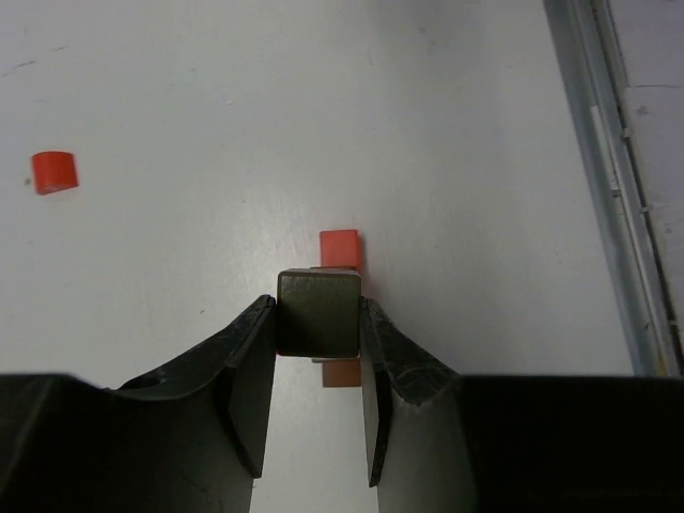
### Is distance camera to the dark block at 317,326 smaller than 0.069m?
No.

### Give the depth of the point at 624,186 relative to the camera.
The point at 624,186 sits about 0.344m away.

